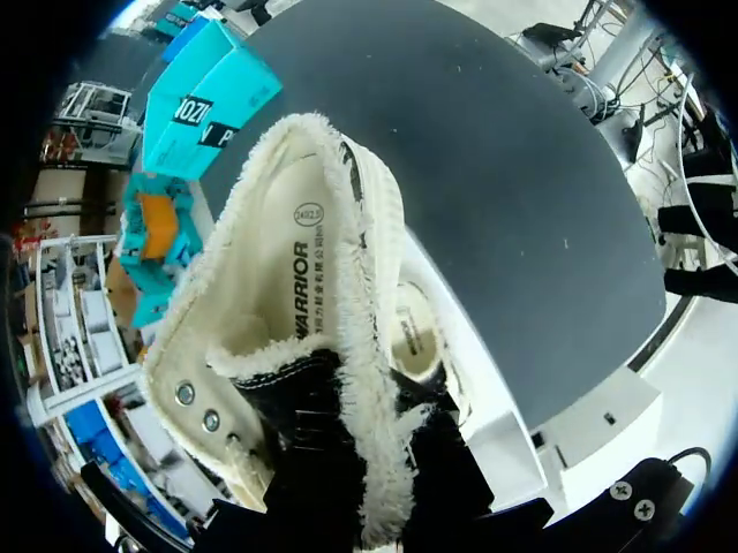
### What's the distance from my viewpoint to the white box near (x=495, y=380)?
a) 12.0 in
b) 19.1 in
a)

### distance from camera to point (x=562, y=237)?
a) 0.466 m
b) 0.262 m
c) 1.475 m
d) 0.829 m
b)

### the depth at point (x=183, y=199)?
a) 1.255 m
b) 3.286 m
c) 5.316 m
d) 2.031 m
a)

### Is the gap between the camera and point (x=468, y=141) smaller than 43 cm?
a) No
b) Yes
b)

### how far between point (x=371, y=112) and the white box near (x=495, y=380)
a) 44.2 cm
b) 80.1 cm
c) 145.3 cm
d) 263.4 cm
a)

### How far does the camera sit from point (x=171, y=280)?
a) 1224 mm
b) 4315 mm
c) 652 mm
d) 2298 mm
a)

